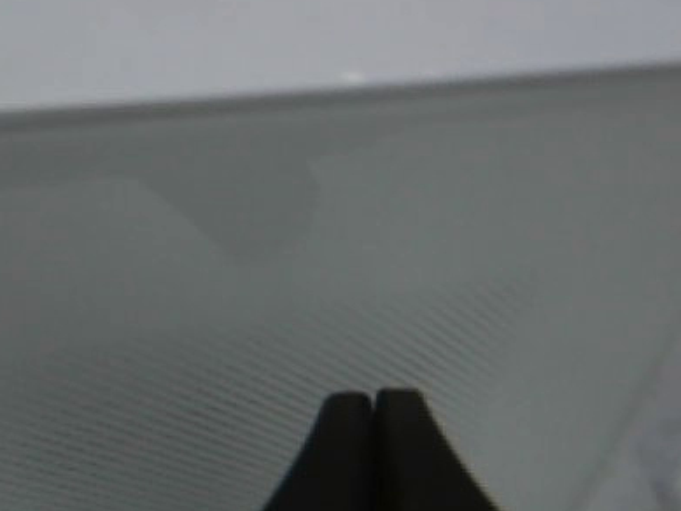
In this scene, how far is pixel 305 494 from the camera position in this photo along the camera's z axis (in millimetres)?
90

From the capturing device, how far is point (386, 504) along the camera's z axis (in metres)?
0.096

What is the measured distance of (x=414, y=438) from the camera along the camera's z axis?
0.101 metres

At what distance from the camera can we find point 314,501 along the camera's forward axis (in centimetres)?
8.9

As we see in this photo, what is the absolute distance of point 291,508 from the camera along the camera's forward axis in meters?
0.088
